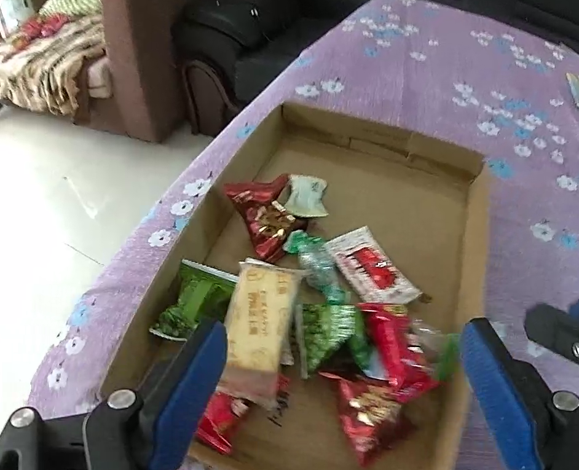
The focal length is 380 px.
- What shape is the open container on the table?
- Rectangular
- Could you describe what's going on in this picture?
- An open container holding a jumble of small wrapped packets in red, green, white and beige sits on a purple cloth with a flower pattern. Dark gripper parts with blue fingers reach in from the bottom of the view. Behind the table are a pale floor and some dark brown and black furniture.
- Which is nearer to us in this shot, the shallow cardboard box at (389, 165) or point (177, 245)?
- point (177, 245)
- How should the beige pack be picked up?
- Gently, gripping it by its long sides
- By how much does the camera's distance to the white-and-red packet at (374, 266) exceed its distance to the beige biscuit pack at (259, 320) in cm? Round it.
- 4 centimetres
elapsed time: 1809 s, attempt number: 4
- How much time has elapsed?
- 1809 s
